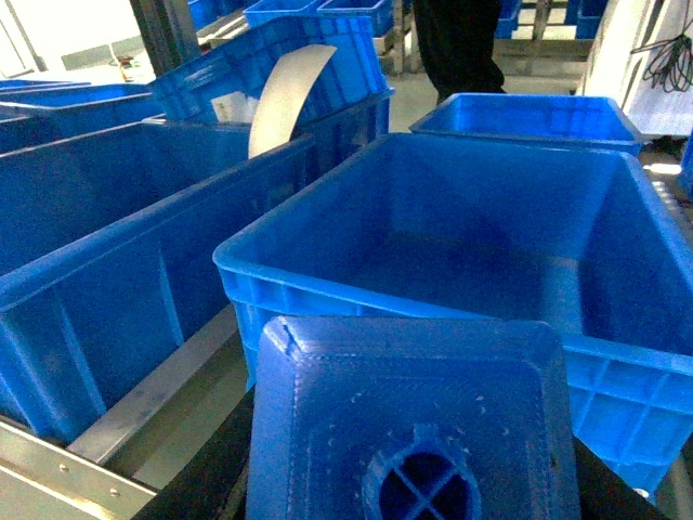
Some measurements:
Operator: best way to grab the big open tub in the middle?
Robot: Grip it by the rim.
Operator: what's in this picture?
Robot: Several open blue plastic bins in an industrial-looking area, with a blue gripper part in the foreground.
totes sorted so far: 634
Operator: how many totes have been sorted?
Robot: 634 totes have been sorted so far.
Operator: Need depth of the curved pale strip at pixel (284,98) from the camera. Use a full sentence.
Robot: The curved pale strip at pixel (284,98) is at a depth of 62.7 centimetres.
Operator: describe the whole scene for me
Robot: A blue gripper part sits at the bottom of the frame, facing a large open blue tub that looks empty. More blue tubs stand to the left and behind it, and a curved pale strip sticks up near the left ones. Metal rails run along the floor at the lower left.
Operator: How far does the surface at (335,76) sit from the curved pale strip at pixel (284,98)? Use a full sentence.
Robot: Measured in 3D, the distance from the curved pale strip at pixel (284,98) to the surface at (335,76) is 21.9 centimetres.
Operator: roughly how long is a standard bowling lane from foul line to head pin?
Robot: It's about 60 feet, or roughly 18.3 metres.
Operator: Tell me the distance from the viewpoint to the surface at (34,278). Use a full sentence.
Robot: In camera coordinates, the surface at (34,278) has a depth of 29.7 centimetres.
